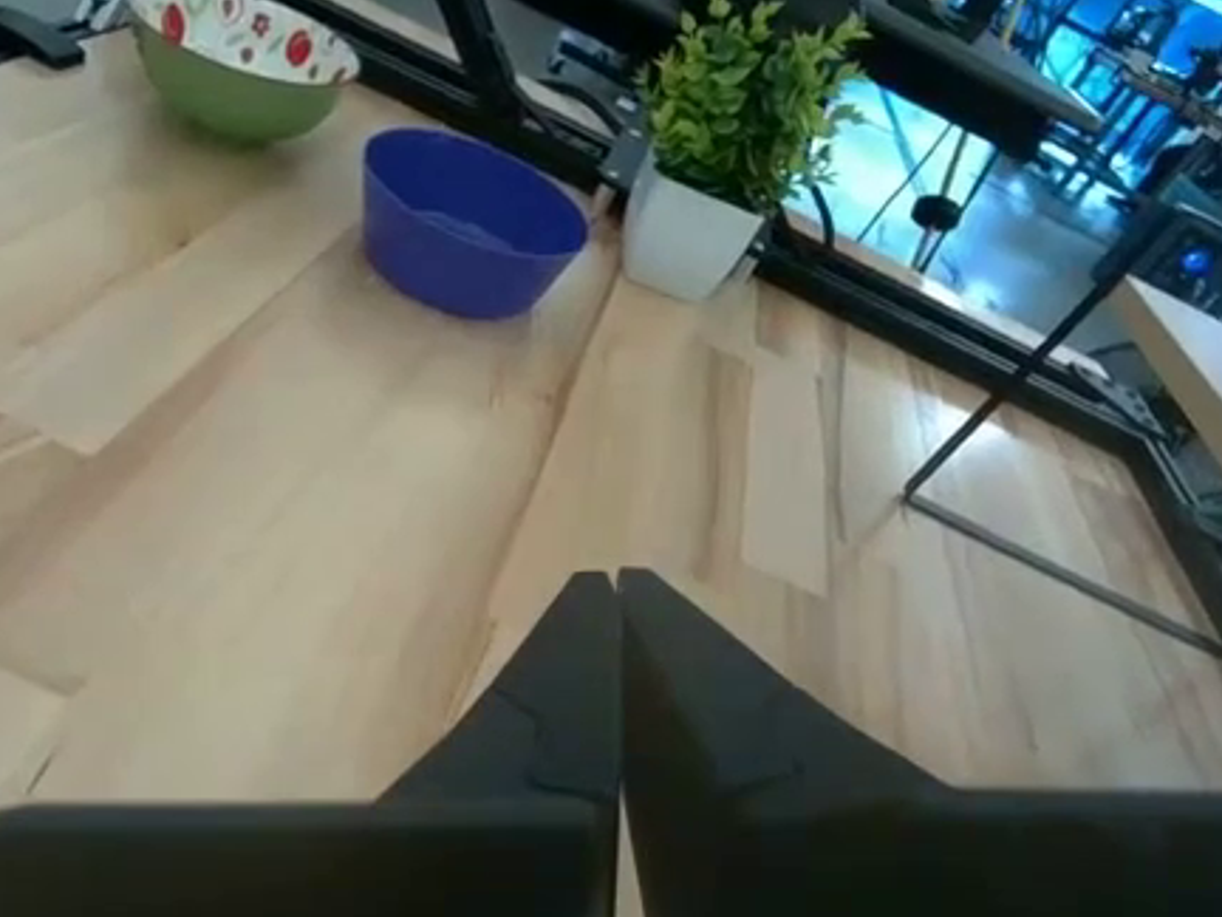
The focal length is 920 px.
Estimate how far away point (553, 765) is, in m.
0.062
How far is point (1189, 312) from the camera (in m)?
0.384
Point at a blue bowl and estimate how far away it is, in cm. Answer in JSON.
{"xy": [468, 193], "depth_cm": 50.5}
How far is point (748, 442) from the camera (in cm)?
46.2
